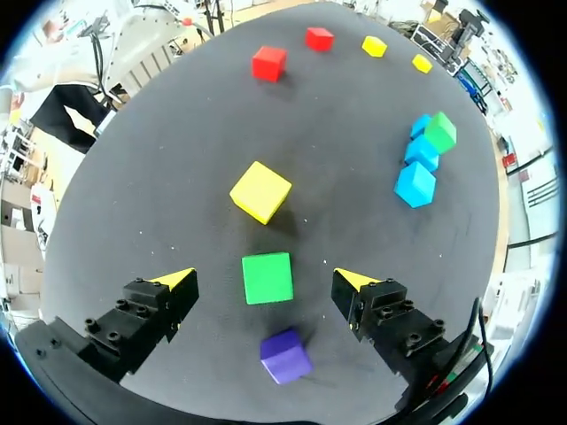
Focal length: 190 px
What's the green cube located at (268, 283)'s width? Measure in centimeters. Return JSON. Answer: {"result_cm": 2.9}
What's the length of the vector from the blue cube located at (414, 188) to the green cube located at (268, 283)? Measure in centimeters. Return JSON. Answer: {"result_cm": 14.7}
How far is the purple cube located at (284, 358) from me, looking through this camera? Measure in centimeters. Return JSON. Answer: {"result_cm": 9.6}
